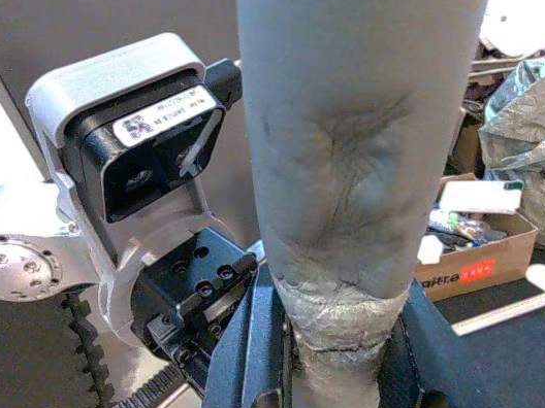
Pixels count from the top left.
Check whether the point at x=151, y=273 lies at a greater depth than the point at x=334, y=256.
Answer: yes
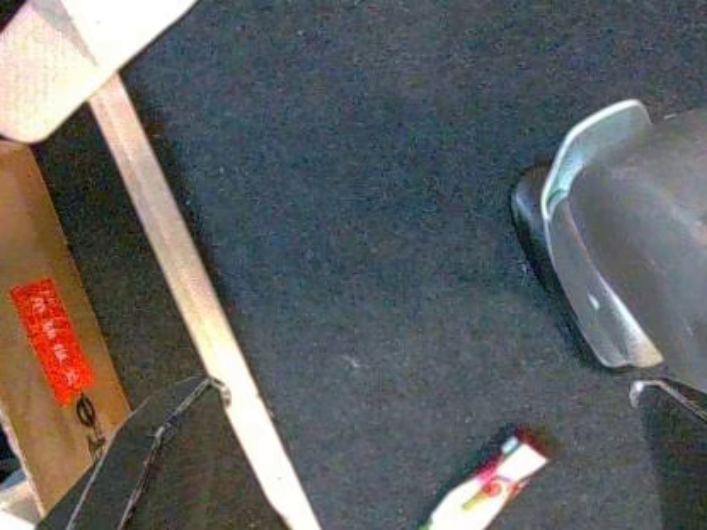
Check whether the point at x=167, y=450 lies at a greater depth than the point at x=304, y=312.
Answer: no
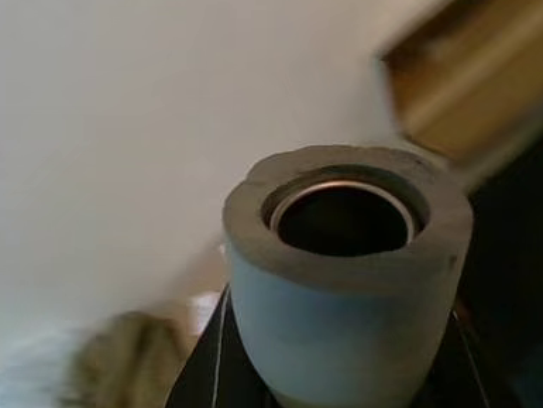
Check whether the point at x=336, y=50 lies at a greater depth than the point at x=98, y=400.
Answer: no
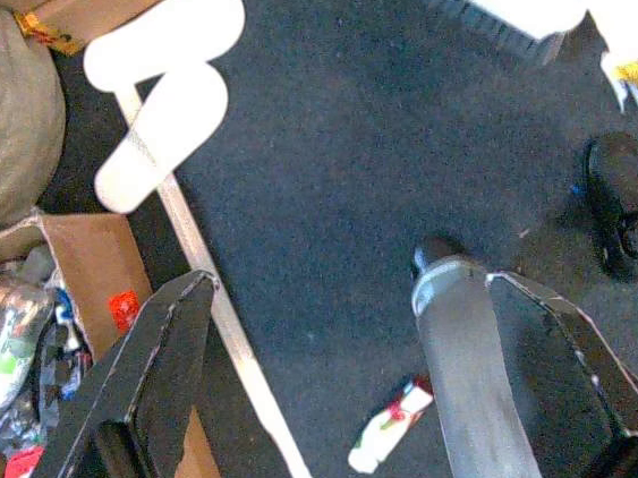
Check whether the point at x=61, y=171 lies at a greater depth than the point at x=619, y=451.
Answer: yes
